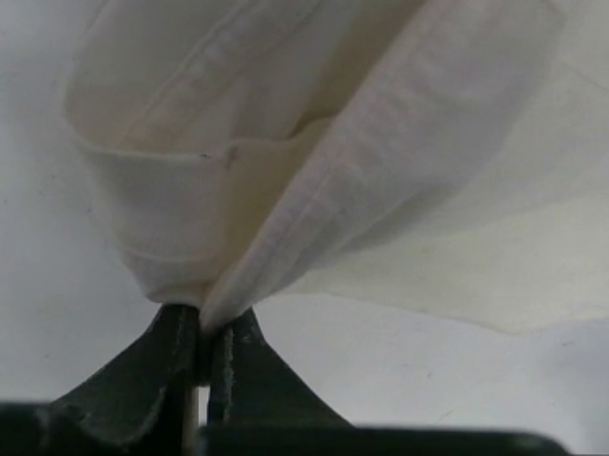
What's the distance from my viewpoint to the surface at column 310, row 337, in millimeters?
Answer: 216 millimeters
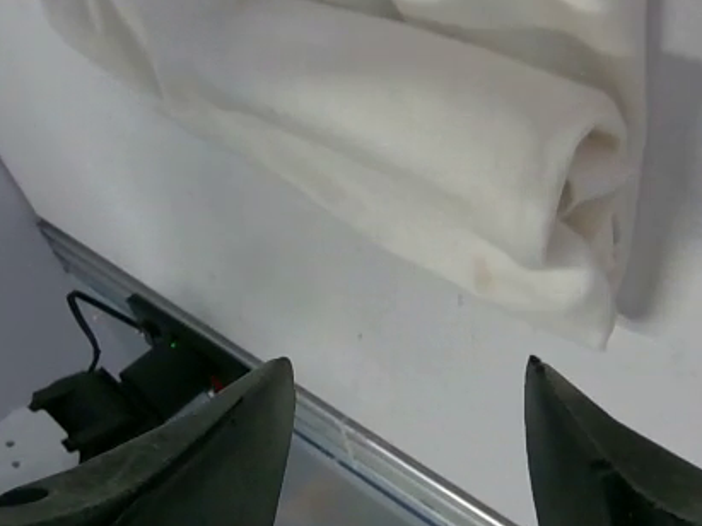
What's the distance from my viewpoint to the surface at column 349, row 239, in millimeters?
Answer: 336 millimeters
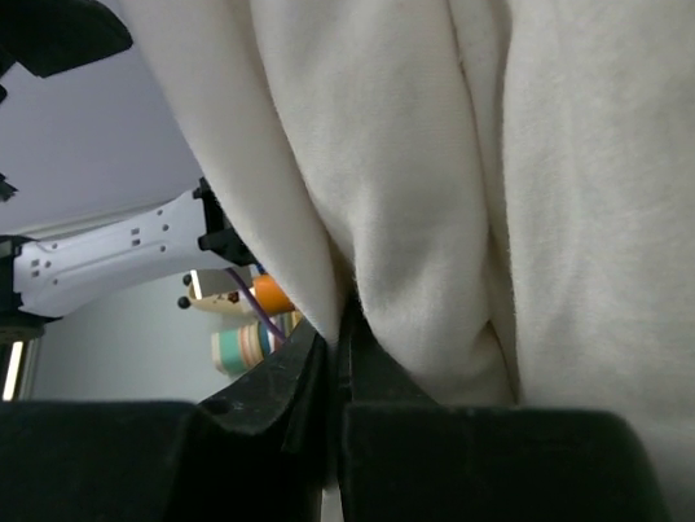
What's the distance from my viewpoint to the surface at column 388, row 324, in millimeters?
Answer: 113 millimeters
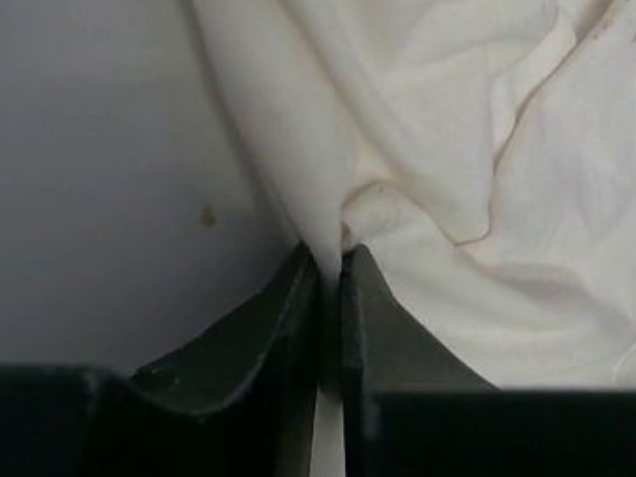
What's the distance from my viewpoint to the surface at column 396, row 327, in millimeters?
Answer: 97 millimeters
